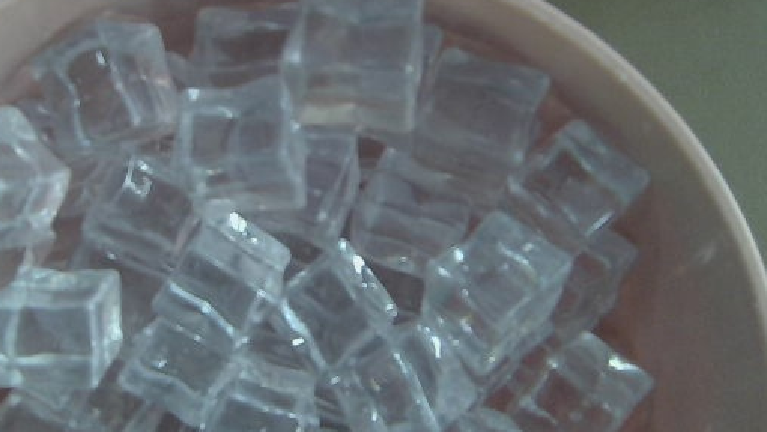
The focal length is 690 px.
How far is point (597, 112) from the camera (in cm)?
13.8
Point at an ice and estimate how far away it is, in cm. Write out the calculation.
Location: (352, 60)
Endpoints: (285, 53), (421, 58)
Size in the image = √((421 − 285)² + (58 − 53)²) = 136 px
Physical size ≈ 2.6 cm
Distance = focal length × physical size ÷ size in the image = 690 × 2.6 ÷ 136 = 13.2 cm
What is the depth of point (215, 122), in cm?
14.5
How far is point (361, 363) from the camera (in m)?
0.162
